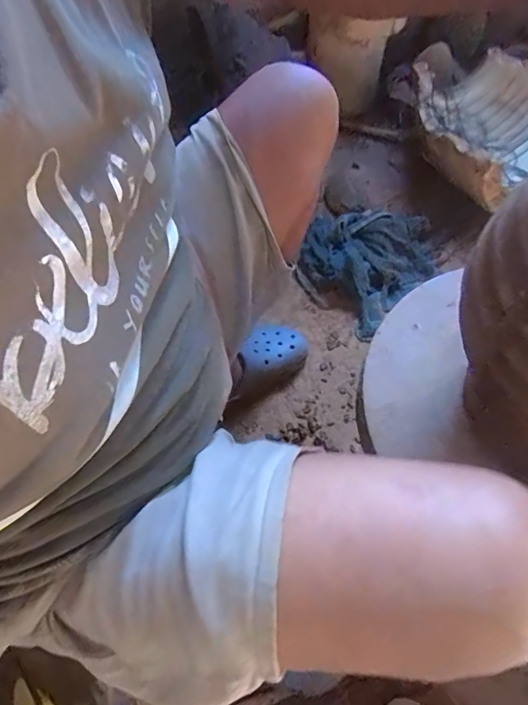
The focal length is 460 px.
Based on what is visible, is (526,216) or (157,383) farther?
(526,216)

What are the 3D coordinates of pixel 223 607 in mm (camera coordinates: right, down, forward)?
(-25, 156, 270)

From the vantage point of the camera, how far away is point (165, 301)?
30.9cm

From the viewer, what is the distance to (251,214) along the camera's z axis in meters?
0.498

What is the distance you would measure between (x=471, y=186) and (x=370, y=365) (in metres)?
0.614

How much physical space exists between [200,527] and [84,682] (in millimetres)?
505

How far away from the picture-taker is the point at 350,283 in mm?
913

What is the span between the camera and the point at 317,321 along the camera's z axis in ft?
3.001

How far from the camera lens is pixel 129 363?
261mm

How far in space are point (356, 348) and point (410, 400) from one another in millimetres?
371

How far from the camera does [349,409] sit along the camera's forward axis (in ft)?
2.637

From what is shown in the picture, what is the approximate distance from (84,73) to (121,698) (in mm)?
669

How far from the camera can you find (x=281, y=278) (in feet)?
1.828

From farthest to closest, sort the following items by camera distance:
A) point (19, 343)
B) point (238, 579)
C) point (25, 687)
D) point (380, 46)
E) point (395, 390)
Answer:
point (380, 46)
point (25, 687)
point (395, 390)
point (238, 579)
point (19, 343)

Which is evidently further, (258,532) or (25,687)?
(25,687)

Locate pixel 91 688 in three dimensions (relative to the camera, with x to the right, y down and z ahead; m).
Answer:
(-0.231, 0.452, 0.580)

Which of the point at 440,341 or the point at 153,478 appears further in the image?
the point at 440,341

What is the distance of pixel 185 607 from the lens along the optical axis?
0.932 ft

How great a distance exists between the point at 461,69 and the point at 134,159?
45.37 inches

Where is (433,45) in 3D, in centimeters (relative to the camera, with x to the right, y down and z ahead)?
(39.5, -71.4, 115.9)

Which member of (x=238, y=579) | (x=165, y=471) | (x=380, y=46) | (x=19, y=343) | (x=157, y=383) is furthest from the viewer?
(x=380, y=46)

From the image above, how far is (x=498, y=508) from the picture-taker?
0.261 meters

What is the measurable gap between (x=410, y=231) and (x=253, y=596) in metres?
0.872
